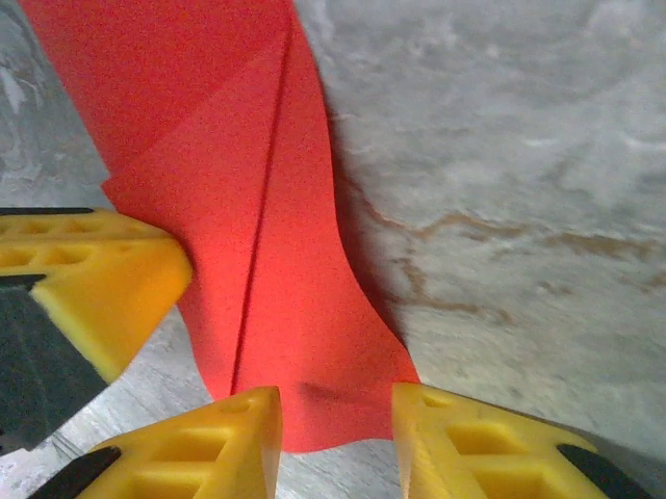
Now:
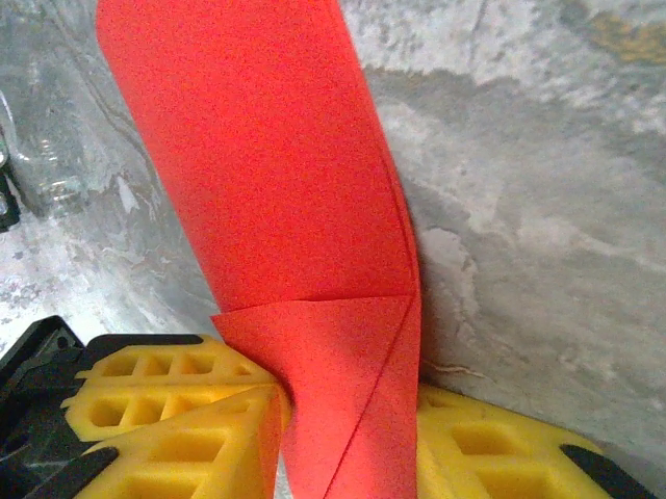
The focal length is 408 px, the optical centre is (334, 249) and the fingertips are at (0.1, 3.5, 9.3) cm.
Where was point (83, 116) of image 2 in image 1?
out of view
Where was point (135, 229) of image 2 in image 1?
[27, 131]
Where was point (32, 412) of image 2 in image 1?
out of view
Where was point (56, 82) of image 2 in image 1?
out of view
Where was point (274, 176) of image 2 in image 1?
out of view
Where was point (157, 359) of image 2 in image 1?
[37, 227]
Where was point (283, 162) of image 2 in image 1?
out of view
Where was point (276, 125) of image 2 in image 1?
out of view
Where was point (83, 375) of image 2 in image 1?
out of view
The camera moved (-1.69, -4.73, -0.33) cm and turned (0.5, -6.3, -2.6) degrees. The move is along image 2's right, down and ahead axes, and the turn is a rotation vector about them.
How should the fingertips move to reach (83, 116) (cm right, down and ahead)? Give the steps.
Same point in image 1: out of view, so can't triangulate
Estimated depth ≈ 19.6 cm
Right of the camera ≈ -12.2 cm
Down from the camera ≈ -6.5 cm
Offset = (right, down, depth) − fingertips = (-12.2, -6.5, 19.6) − (0.1, 3.5, 9.3) = (-12.3, -10.0, 10.3) cm
Would the fingertips close on that exact spot? no
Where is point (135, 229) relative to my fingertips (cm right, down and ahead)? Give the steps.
Same point in image 1: (27, 131)
Lens distortion: small
Without the rotation = (27, 131) rotated by (-0.5, 6.3, 2.6) degrees = (98, 131)
Disparity in y = 131 − 229 = -98 px
Pixels from centre = 131 − 249 = -118 px
Depth = (focal length × move down − pixels from centre × move ahead) ÷ disparity = (408 × (-4.73) − (-118) × (-0.33)) ÷ (-98) = (-1929.84 − 38.94) ÷ (-98) = -1968.78 ÷ (-98) = 20.1 cm
Right of the camera = (x − centre x) × depth ÷ focal length = (135 − 334) × 20.1 ÷ 408 = -9.8 cm
Down from the camera = (y − centre y) × depth ÷ focal length = (229 − 249) × 20.1 ÷ 408 = -1.0 cm
Offset = (right, down, depth) − fingertips = (-9.8, -1.0, 20.1) − (0.1, 3.5, 9.3) = (-9.9, -4.5, 10.8) cm
Would the fingertips close on that exact spot? no
